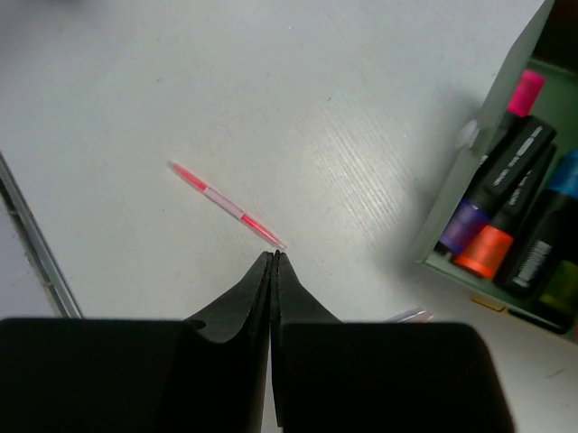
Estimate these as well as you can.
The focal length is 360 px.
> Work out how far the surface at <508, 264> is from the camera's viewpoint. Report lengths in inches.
9.6in.
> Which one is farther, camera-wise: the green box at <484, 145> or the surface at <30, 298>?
The surface at <30, 298>.
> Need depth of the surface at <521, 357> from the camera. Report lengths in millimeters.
315mm.
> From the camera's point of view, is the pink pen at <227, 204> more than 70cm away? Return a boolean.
False
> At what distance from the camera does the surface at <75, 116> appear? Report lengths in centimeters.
39.7cm.
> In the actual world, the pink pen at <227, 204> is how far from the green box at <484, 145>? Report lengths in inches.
9.3in.
